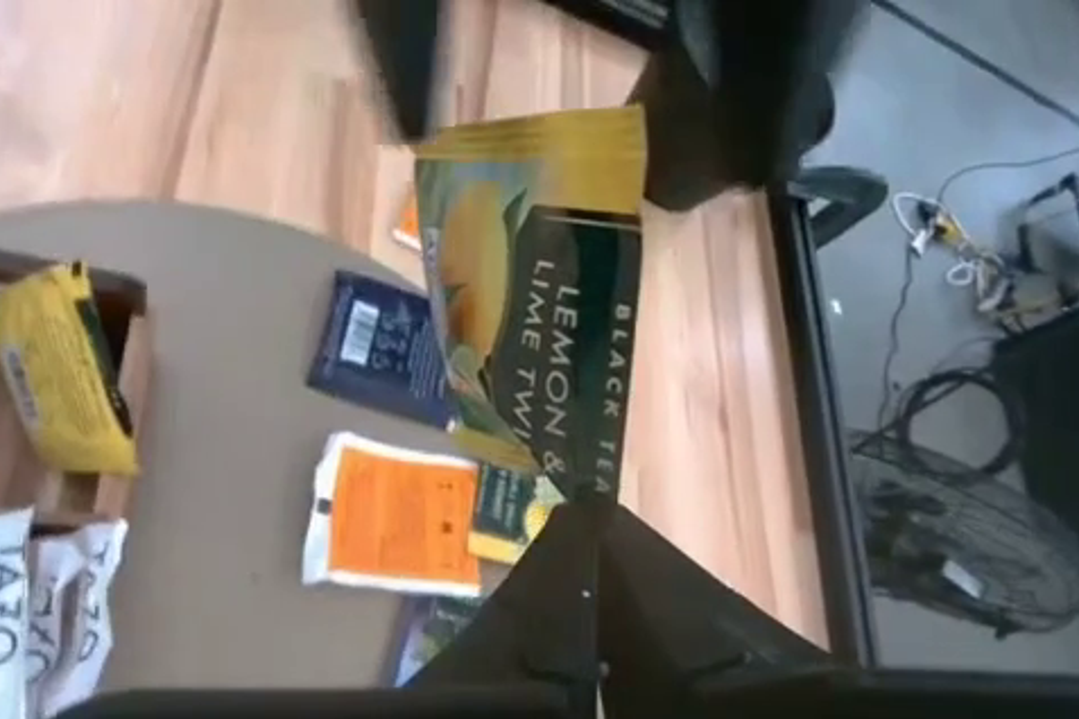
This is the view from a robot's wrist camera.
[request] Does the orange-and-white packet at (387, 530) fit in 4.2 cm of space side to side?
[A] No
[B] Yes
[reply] [A] No
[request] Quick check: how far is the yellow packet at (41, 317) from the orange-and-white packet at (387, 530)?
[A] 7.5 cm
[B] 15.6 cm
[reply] [B] 15.6 cm
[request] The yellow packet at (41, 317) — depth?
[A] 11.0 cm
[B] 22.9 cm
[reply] [B] 22.9 cm
